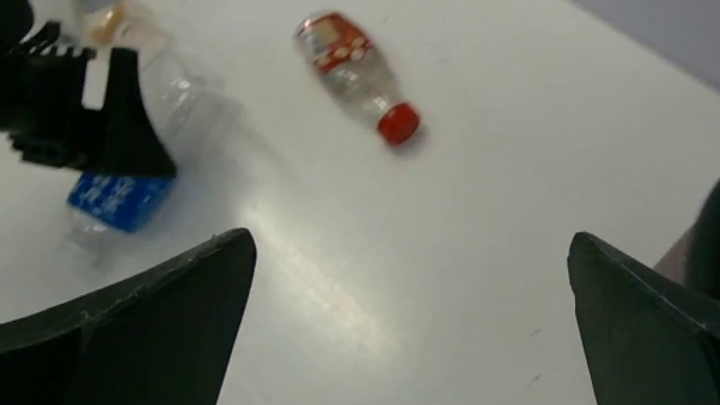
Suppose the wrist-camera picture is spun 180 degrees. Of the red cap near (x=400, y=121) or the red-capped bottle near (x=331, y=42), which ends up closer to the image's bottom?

the red-capped bottle

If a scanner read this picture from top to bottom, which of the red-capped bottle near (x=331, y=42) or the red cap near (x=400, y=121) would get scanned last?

the red cap

